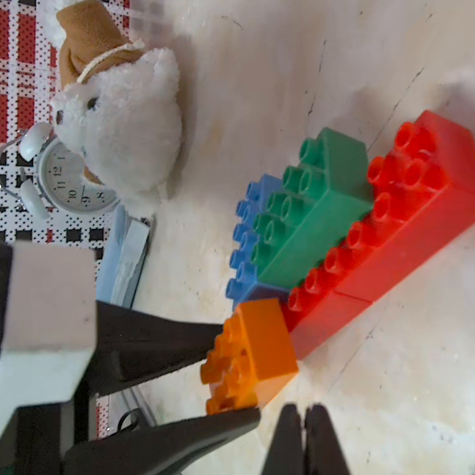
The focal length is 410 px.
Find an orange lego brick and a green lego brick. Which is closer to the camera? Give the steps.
Orange lego brick: at (248, 369), depth ≈ 17.9 cm
Green lego brick: at (322, 200), depth ≈ 14.5 cm
Depths: 14.5 < 17.9
Closer to the camera: green lego brick
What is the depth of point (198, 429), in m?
0.173
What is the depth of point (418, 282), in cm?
16.1
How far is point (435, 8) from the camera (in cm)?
15.6
